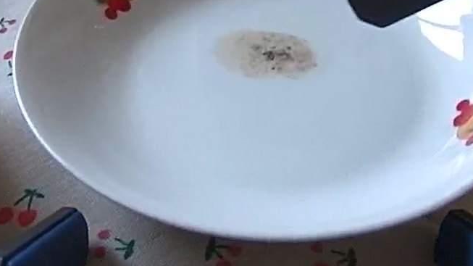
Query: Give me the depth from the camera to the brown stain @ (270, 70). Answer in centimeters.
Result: approximately 20.0 cm
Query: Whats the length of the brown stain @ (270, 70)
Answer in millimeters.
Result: approximately 38 mm
